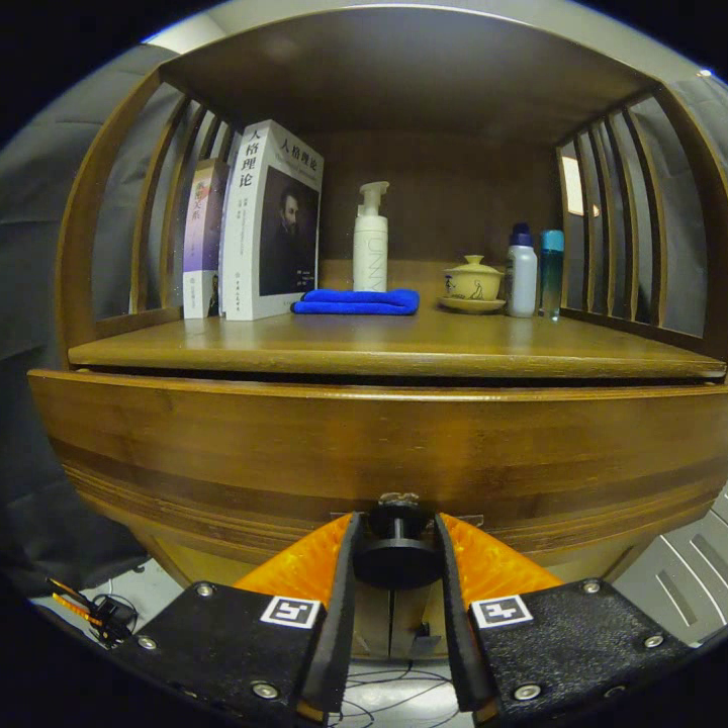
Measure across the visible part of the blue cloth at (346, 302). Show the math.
Real size ≈ 13.6 cm
Edge pixels: (297, 302), (419, 302)
Apparent size = 419 - 297 = 122 px
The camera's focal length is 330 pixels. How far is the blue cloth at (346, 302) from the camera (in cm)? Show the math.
Distance = focal length · real size / apparent size = 330 · 13.6 / 122 = 36.8 cm
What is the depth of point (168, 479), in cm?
14.2
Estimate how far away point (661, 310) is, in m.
0.25
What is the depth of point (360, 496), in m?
0.14
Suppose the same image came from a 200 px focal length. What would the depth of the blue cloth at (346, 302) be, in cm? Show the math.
Distance = focal length · real size / apparent size = 200 · 13.6 / 122 = 22.3 cm
